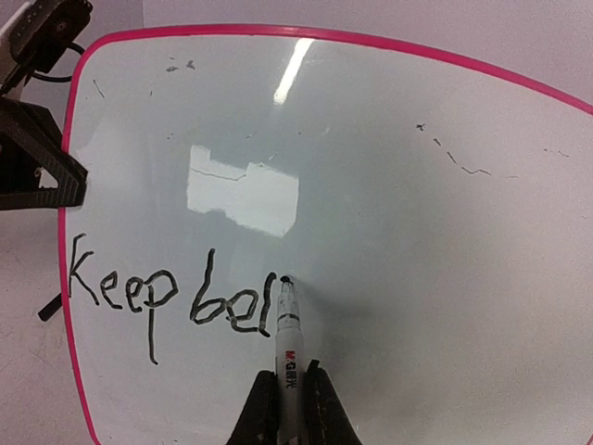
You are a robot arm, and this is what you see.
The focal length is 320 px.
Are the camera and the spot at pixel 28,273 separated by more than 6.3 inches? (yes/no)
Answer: Yes
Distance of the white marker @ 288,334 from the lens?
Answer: 4.4 inches
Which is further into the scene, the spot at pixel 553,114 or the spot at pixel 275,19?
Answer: The spot at pixel 275,19
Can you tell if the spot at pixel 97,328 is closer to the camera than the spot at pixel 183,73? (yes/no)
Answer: No
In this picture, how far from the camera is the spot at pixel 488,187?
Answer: 5.2 inches
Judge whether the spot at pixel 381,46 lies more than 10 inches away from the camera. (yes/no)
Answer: No
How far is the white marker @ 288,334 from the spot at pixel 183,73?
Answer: 5.0 inches
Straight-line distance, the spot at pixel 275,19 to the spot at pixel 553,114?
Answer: 20.6 inches
